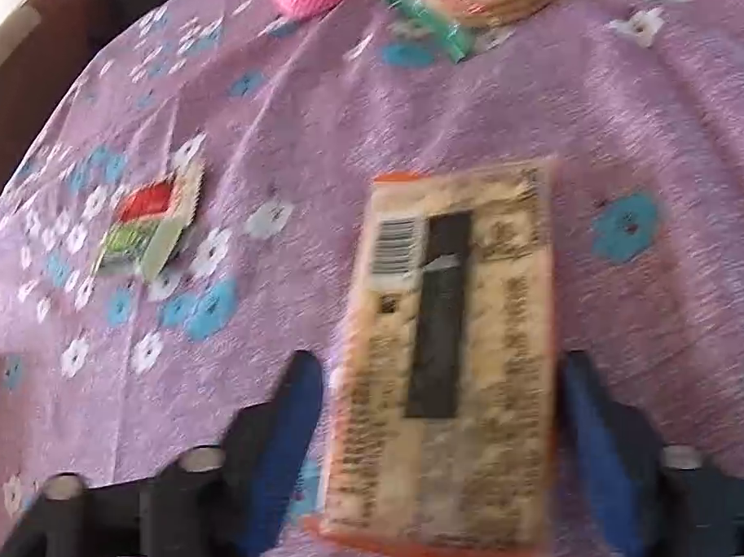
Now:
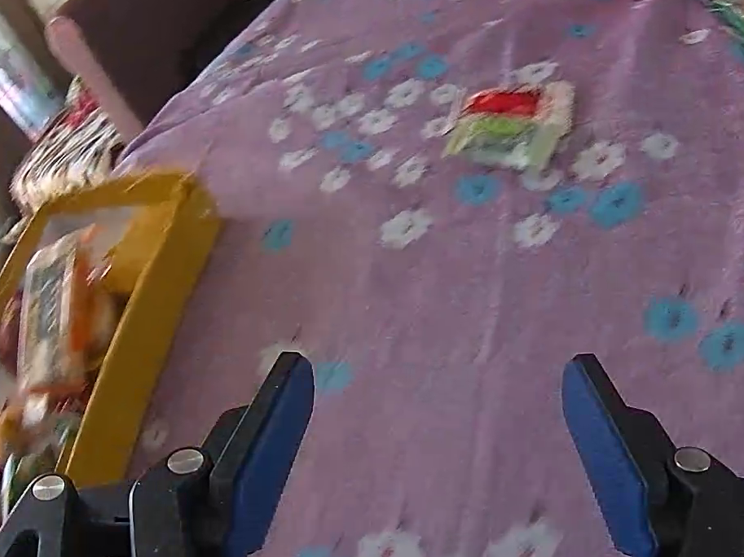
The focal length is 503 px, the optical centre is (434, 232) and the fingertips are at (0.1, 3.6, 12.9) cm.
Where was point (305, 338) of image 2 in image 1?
[19, 478]
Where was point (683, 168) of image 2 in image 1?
[288, 244]
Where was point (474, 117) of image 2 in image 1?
[113, 229]
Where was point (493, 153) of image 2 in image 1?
[123, 266]
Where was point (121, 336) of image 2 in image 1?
out of view
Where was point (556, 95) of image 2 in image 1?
[187, 179]
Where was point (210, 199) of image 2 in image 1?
out of view
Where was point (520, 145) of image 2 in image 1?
[139, 253]
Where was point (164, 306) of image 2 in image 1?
out of view
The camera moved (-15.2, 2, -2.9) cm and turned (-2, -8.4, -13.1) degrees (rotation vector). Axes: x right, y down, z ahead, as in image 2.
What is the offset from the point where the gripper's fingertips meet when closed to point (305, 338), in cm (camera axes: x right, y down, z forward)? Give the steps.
Match in image 1: (19, 478)
Lens distortion: too large to triangulate
Depth by eye ~ 24.2 cm
Right of the camera ~ -6.5 cm
Down from the camera ~ 5.3 cm
From the fingertips = (right, down, depth) - fingertips = (-6.5, 5.3, 24.2) - (0.1, 3.6, 12.9) = (-6.6, 1.7, 11.3) cm
Between the fingers? no
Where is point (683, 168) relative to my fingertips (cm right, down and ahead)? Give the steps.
Match in image 1: (288, 244)
Lens distortion: too large to triangulate
Depth by eye ~ 22.7 cm
Right of the camera ~ 12.4 cm
Down from the camera ~ -3.2 cm
From the fingertips = (right, down, depth) - fingertips = (12.4, -3.2, 22.7) - (0.1, 3.6, 12.9) = (12.3, -6.8, 9.8) cm
Between the fingers? no
